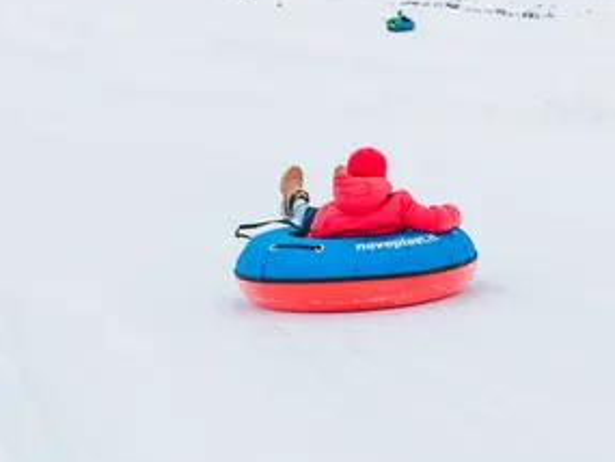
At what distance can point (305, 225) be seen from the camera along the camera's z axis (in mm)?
9279

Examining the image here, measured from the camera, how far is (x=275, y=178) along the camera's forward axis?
13531 mm

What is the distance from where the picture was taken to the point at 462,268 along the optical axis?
29.4 feet

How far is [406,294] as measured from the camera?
350 inches

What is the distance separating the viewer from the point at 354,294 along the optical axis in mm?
8769

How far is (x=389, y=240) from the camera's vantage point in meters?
8.78

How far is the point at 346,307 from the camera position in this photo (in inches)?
348

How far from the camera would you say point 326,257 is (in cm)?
871

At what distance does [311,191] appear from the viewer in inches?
517
